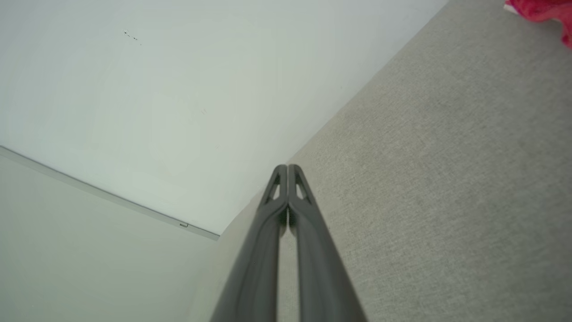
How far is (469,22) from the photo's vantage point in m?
0.248

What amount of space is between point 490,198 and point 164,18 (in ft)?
2.292

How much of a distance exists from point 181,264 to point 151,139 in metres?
0.594

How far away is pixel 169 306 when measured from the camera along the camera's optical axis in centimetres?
84.7

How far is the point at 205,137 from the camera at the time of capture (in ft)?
2.445

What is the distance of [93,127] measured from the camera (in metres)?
0.754

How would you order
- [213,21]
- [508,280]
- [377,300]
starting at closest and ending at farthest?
[508,280], [377,300], [213,21]

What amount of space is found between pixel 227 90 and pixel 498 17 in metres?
0.577

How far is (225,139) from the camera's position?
2.444 ft

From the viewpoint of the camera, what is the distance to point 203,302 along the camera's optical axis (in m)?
0.548

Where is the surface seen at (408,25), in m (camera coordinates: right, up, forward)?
(0.290, 0.310, 0.496)

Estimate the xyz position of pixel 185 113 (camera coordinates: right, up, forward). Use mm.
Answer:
(-316, 142, 694)

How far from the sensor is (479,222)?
0.149 m

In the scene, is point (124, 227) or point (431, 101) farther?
point (124, 227)

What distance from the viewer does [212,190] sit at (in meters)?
0.905

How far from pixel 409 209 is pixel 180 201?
0.981 meters

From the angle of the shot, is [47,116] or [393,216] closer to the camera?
[393,216]

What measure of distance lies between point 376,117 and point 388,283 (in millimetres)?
212

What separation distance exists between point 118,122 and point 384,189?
2.822 feet

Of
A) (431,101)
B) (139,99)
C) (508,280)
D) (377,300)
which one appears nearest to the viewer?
(508,280)

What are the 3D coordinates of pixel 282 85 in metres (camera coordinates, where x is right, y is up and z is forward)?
(-0.007, 0.204, 0.613)

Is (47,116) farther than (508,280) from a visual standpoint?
Yes

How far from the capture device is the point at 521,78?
168 millimetres
